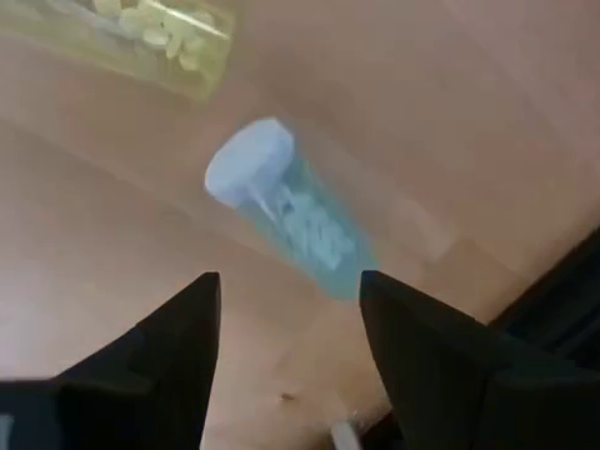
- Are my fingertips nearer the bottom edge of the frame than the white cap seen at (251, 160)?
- Yes.
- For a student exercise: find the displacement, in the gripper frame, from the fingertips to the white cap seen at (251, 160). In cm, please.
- Should be 1.1cm left, 3.3cm up and 1.5cm forward.
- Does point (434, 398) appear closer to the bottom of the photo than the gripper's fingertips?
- Yes.
